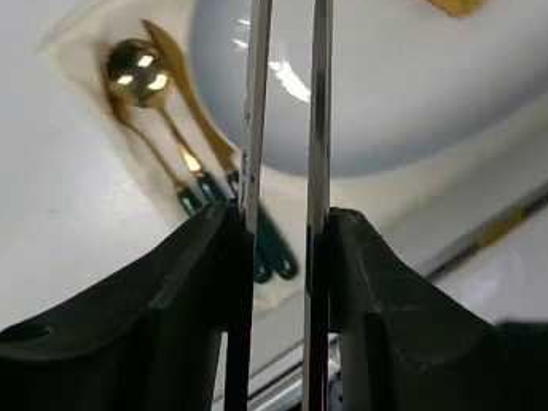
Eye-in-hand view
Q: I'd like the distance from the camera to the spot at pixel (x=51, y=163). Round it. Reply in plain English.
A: Looks like 17 in.
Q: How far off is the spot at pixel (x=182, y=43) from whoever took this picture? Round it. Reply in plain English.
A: 16 in, roughly.
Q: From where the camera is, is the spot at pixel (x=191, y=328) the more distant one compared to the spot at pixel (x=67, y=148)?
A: No.
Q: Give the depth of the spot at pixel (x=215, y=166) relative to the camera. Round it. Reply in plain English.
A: 16 in, roughly.
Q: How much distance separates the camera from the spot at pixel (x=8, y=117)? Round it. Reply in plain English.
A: That's 17 in.
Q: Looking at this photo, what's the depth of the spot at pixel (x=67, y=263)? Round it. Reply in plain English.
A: 18 in.
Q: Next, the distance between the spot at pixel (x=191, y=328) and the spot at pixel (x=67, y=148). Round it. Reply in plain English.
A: Estimated: 14 in.
